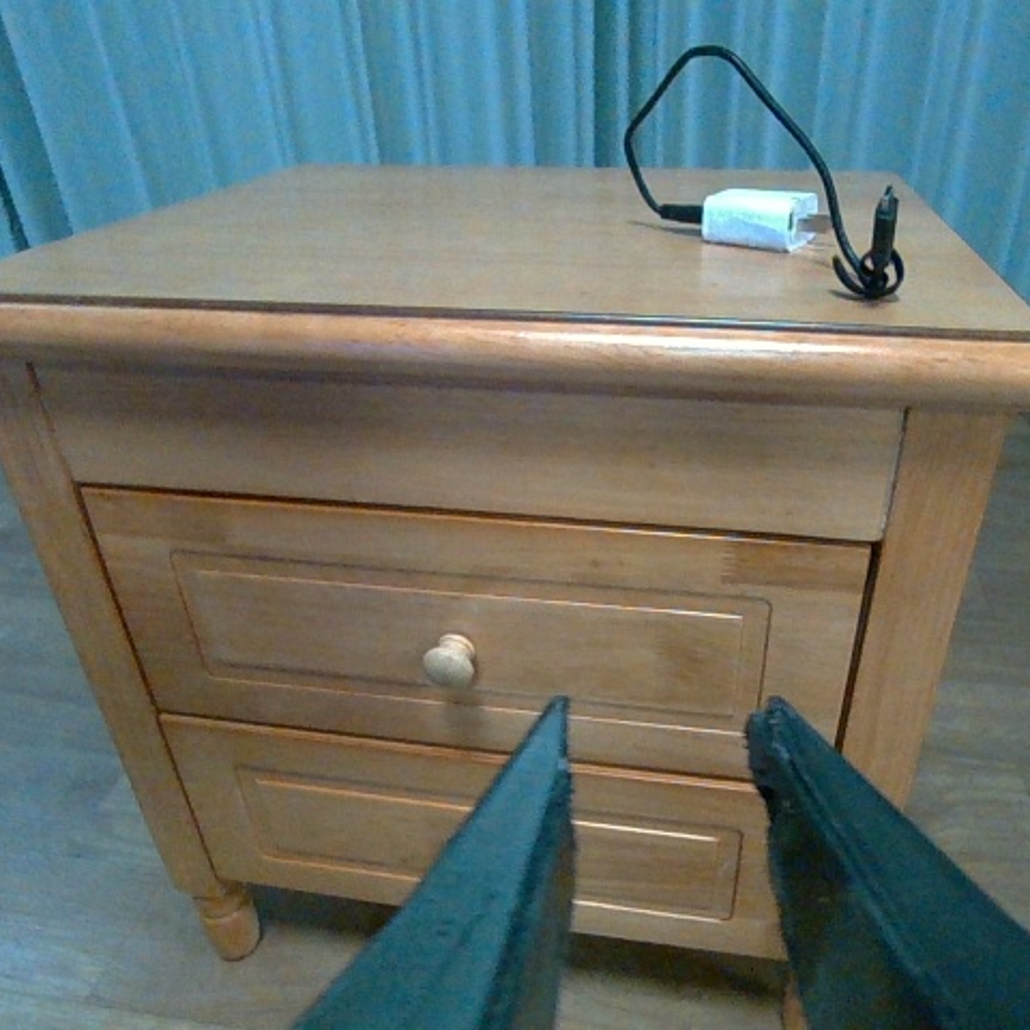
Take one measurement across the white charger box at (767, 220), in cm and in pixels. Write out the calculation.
True span ~ 4.9 cm
Opposite edges: (703, 217), (805, 222)
Span in the image = sqrt((805 - 703)**2 + (222 - 217)**2) = 102 px
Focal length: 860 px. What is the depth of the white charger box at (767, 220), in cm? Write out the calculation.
Distance = focal length * true span / span in the image = 860 * 4.9 / 102 = 41.3 cm
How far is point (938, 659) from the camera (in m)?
0.375
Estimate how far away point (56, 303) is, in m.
0.350
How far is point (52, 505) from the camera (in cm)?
41.1
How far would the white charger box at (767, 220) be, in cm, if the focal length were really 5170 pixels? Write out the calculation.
Distance = focal length * true span / span in the image = 5170 * 4.9 / 102 = 248.4 cm
